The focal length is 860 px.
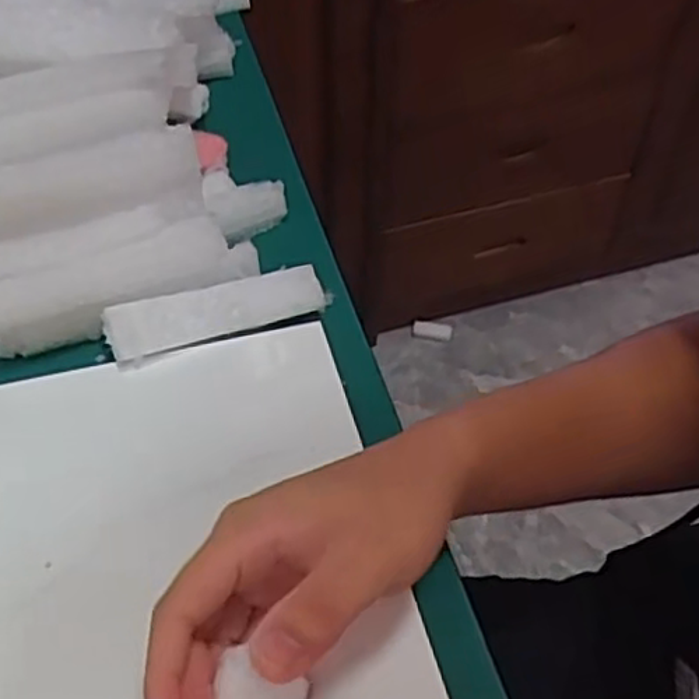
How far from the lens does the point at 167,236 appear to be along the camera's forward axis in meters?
0.459

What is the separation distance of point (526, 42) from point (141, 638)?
89.9cm

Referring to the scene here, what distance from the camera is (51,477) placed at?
40.2 centimetres

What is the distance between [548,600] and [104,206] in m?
0.352

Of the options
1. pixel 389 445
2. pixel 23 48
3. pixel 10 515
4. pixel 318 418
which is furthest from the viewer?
pixel 23 48

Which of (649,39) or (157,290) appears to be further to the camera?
(649,39)

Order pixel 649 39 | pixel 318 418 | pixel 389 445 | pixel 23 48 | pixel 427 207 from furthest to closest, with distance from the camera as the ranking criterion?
1. pixel 427 207
2. pixel 649 39
3. pixel 23 48
4. pixel 318 418
5. pixel 389 445

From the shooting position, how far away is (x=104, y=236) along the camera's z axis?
451 millimetres

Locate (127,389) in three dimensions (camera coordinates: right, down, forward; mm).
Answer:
(-115, 20, 436)

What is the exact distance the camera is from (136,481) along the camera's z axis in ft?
1.312

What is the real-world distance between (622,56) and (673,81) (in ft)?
0.360

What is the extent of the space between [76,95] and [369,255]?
79.6 centimetres

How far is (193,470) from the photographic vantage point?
405mm

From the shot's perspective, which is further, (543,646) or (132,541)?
(543,646)

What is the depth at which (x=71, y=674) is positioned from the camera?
0.341 meters

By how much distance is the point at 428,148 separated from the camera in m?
1.098

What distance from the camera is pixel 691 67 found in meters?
1.151

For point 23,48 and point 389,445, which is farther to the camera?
point 23,48

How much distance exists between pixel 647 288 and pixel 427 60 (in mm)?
619

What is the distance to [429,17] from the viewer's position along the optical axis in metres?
0.988

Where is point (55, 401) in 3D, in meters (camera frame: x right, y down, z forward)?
(-0.152, 0.027, 0.430)

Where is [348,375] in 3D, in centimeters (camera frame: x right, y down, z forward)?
(-0.2, 1.4, 45.7)

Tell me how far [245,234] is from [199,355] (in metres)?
0.099
